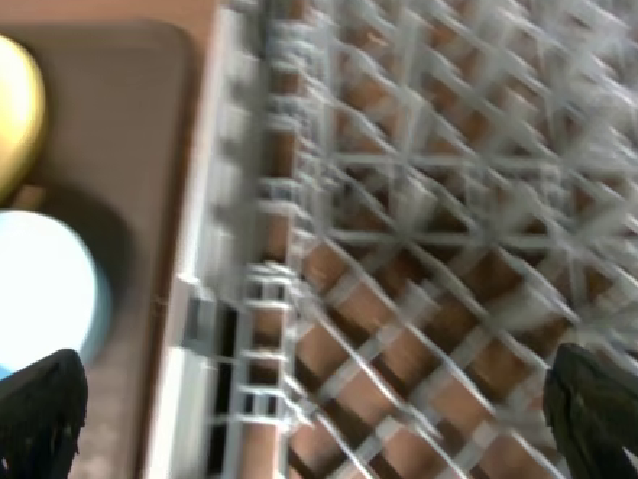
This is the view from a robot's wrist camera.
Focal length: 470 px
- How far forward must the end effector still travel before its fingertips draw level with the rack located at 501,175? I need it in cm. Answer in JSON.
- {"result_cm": 22.8}
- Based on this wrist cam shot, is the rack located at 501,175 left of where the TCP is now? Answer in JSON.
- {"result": false}
